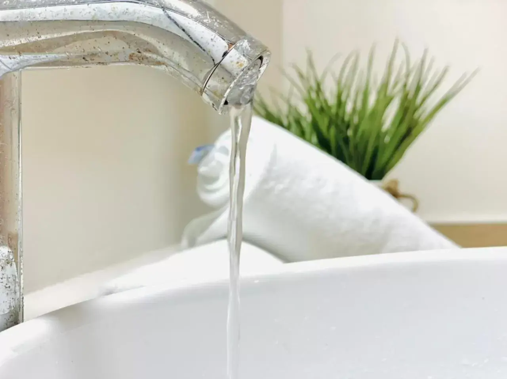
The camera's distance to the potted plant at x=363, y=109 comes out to 80.1 cm.
